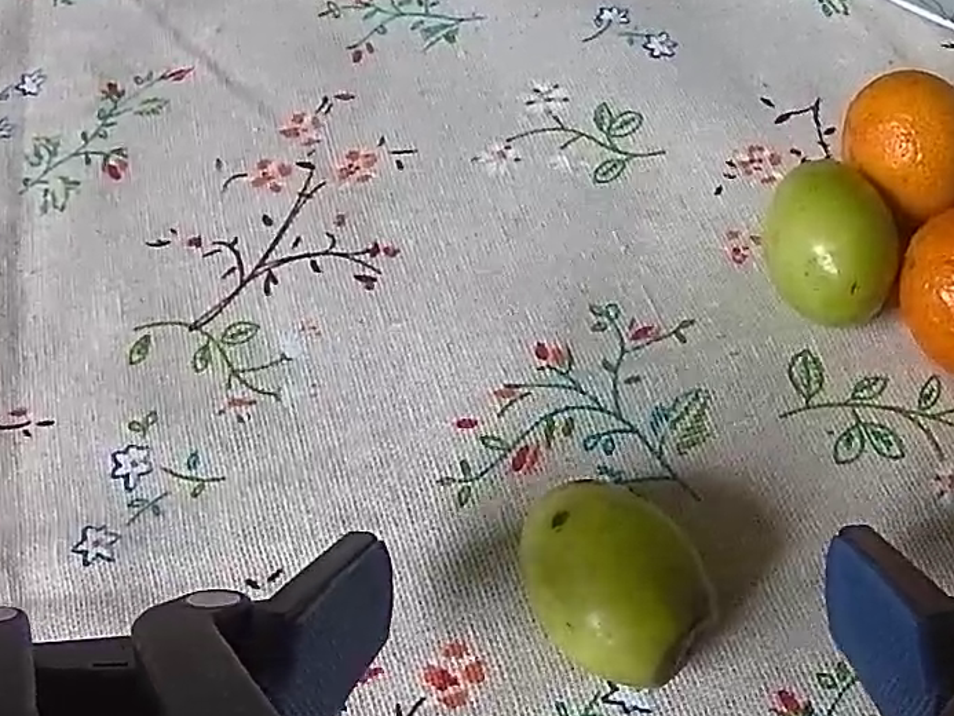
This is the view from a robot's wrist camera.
Prompt: What would you say the width of the green fruit seen at (616, 585) is?
Response: About 3.3 cm.

Prompt: Which is at a greater distance from the camera, the flowered cloth seen at (325, 112) or the green fruit seen at (616, 585)?
Response: The flowered cloth.

Prompt: how far between the green fruit seen at (616, 585) and the flowered cloth seen at (325, 112)
Response: About 14.1 cm.

